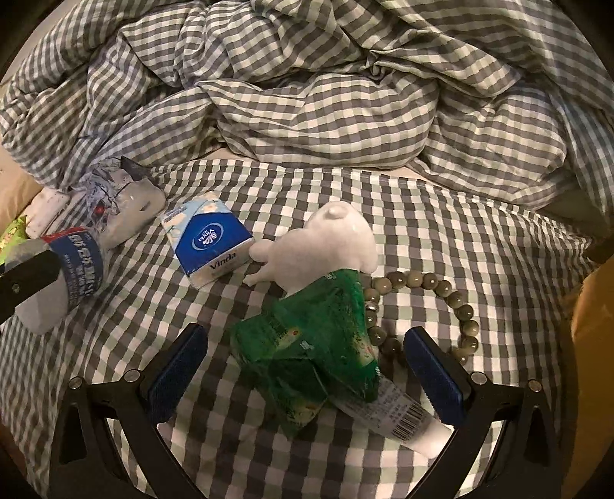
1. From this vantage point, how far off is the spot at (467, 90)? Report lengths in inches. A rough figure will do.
6 inches.
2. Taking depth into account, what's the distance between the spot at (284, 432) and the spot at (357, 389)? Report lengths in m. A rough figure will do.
0.04 metres or so.
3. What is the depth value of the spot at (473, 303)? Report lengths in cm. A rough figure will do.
Its depth is about 14 centimetres.
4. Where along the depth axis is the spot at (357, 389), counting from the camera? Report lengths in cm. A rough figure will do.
Roughly 9 centimetres from the viewpoint.
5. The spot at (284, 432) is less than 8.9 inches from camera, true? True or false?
true
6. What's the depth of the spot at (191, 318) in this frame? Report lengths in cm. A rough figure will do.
Somewhere near 14 centimetres.
